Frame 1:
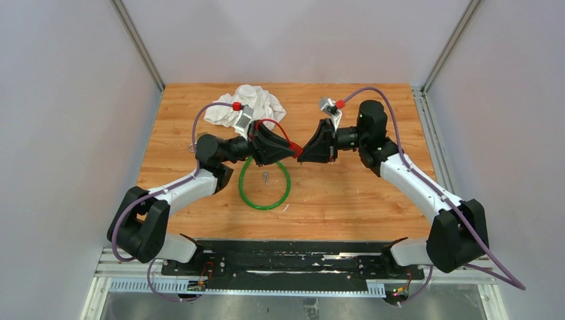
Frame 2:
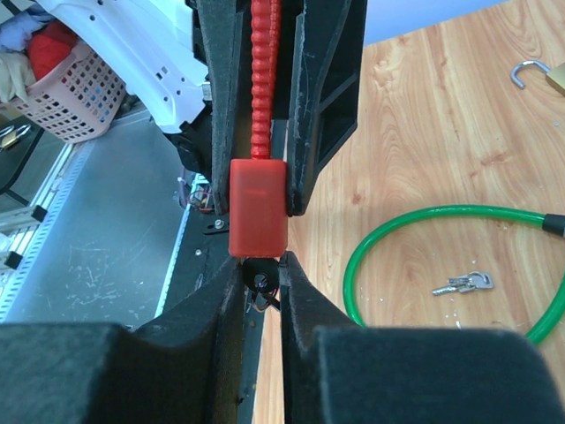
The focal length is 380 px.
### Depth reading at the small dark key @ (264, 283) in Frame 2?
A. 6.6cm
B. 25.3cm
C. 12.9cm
C. 12.9cm

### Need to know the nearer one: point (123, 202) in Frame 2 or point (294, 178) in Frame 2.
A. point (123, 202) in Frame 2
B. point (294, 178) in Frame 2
B. point (294, 178) in Frame 2

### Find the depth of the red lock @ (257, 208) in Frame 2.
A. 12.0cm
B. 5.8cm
A. 12.0cm

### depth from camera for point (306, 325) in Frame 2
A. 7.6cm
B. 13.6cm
A. 7.6cm

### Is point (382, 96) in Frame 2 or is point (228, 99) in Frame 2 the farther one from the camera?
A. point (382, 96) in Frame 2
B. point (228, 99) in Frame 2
A. point (382, 96) in Frame 2

